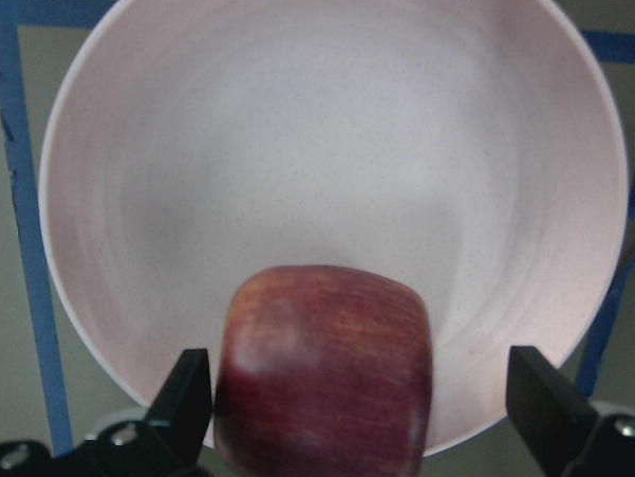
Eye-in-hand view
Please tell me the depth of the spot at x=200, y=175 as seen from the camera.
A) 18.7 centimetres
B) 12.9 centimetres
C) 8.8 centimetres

A

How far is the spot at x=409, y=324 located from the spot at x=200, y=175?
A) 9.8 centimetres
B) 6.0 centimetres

A

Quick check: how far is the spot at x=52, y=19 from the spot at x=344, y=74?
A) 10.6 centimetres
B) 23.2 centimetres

A

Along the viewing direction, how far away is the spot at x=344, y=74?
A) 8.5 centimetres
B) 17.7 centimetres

B

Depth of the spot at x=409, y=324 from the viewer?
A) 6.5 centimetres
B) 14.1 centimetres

B

